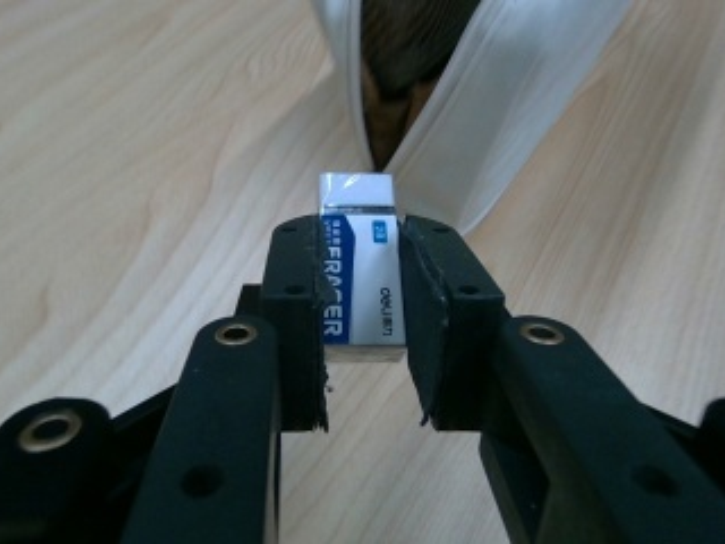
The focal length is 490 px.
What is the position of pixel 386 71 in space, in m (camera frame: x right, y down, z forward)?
(0.007, -0.065, 0.160)

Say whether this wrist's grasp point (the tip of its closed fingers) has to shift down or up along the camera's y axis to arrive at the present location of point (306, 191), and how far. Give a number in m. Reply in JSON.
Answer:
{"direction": "up", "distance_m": 0.040}

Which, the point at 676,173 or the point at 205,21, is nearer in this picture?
the point at 676,173

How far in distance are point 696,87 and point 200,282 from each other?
0.876 feet

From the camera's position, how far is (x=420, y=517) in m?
0.14

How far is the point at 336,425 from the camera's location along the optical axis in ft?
0.49

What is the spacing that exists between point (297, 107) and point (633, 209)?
0.16m

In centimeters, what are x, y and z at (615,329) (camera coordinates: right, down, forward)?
(8.7, 2.0, 17.6)

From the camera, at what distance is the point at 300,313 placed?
0.237ft

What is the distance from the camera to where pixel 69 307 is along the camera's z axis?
168mm

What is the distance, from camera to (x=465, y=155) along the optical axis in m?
0.16

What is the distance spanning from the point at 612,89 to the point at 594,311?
0.14 m

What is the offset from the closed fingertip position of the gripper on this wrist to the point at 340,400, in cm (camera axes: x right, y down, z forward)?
(-0.9, 3.4, 4.2)

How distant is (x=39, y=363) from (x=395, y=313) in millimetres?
133

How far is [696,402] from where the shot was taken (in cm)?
16.2

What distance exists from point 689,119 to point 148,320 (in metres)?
0.26

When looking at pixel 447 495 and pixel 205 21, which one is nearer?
pixel 447 495

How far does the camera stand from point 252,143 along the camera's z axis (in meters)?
0.22

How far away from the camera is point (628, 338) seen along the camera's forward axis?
174 mm

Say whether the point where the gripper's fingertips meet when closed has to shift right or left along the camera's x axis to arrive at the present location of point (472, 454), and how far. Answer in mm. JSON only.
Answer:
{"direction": "right", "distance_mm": 30}

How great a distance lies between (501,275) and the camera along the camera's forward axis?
18.6cm

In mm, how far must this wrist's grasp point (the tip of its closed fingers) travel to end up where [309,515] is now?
68

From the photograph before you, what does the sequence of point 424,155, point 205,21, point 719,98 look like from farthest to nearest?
point 205,21, point 719,98, point 424,155

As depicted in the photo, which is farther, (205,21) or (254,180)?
(205,21)

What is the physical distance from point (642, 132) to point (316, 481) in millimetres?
216

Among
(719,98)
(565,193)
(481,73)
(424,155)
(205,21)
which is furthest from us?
(205,21)

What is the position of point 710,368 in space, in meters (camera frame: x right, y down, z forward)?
(0.114, 0.032, 0.169)
